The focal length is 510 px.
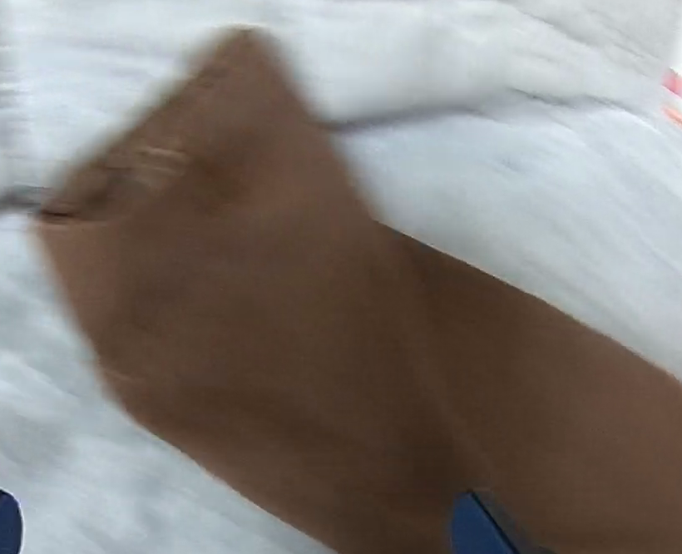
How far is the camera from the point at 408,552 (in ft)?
0.601

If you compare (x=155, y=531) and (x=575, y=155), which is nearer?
(x=155, y=531)

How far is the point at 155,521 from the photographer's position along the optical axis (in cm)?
16.6

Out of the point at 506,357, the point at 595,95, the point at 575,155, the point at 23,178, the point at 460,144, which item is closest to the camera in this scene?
the point at 23,178

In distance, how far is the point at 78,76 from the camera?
189mm

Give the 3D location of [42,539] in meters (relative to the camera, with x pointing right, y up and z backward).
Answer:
(-0.106, -0.095, -0.144)

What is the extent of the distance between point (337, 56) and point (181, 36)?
10.5 centimetres

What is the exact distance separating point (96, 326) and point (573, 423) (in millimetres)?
234

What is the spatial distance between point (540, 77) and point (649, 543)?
0.455 metres

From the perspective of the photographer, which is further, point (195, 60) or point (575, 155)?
point (575, 155)

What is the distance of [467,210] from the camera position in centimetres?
36.0

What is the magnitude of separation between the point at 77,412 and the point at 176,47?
171mm

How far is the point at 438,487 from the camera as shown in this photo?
20.0 centimetres

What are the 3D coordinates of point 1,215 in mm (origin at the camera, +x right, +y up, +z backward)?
(-149, 33, -192)

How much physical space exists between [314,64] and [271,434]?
0.675ft

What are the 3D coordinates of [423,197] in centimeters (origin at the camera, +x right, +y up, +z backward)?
(5.8, 5.5, -34.7)

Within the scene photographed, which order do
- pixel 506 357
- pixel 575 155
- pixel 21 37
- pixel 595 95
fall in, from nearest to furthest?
1. pixel 21 37
2. pixel 506 357
3. pixel 575 155
4. pixel 595 95

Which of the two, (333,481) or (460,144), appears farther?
(460,144)

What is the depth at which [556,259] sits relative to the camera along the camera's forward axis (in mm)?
367

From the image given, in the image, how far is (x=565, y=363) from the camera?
26.7cm

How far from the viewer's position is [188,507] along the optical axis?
0.573 ft

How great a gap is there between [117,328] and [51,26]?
13.3cm

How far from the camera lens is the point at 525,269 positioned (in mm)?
342
